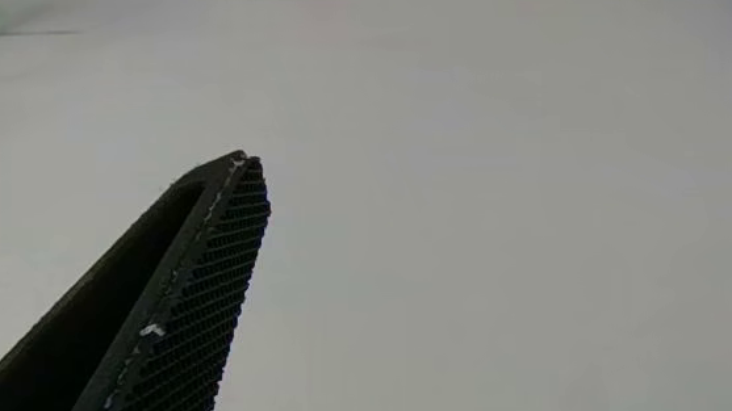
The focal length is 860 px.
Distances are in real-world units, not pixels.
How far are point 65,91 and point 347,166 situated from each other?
0.163m

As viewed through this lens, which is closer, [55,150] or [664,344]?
[664,344]

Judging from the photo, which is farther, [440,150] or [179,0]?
[179,0]

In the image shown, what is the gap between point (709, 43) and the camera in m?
0.414

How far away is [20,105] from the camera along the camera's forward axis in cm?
43.8

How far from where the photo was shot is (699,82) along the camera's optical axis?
38.4 cm

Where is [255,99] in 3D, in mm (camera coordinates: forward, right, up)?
(419, -50, 50)

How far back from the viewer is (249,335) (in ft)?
0.957

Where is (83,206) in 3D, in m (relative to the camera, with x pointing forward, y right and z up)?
(0.364, -0.109, -0.001)

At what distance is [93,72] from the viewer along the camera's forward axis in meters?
0.458

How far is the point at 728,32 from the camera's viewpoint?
422 millimetres

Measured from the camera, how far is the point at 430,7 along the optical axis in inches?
18.87

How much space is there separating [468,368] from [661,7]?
0.277m

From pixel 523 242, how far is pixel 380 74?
147 mm

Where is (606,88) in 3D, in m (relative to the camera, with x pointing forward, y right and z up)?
(0.390, 0.113, 0.055)

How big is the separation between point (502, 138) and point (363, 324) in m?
0.120

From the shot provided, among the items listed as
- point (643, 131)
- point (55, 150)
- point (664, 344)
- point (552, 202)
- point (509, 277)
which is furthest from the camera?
point (55, 150)

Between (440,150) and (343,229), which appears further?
(440,150)

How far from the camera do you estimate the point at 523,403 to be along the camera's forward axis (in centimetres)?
25.1

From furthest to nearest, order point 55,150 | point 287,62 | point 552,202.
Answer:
point 287,62 → point 55,150 → point 552,202

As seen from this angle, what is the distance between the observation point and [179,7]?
0.512 m

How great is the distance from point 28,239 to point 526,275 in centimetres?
19.0
